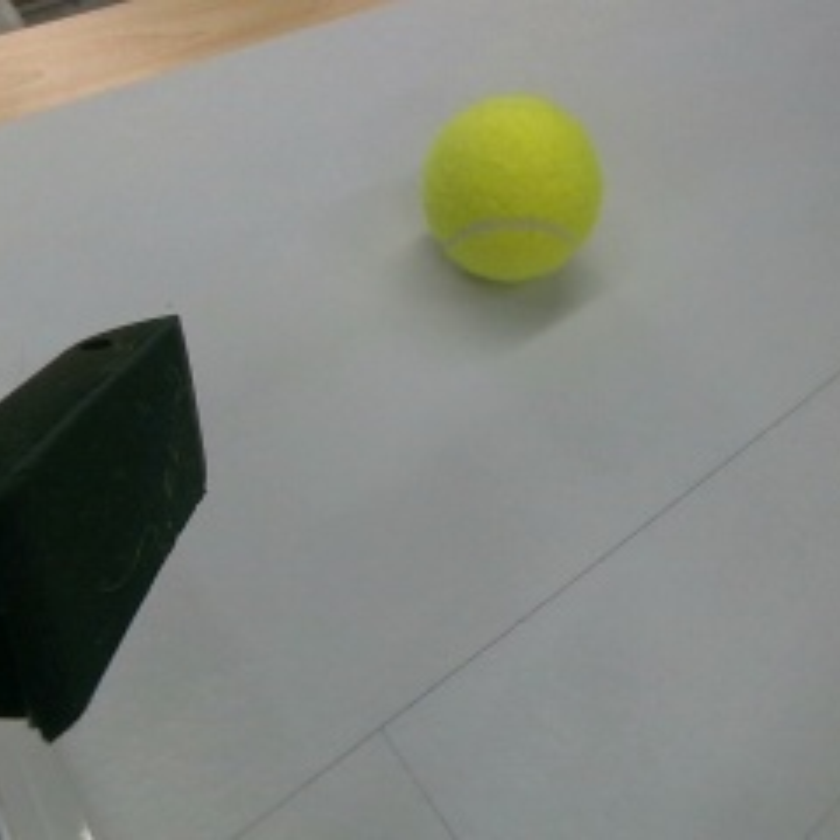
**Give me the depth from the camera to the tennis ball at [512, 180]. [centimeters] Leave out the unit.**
25.1

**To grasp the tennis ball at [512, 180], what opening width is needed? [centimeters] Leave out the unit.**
6.1

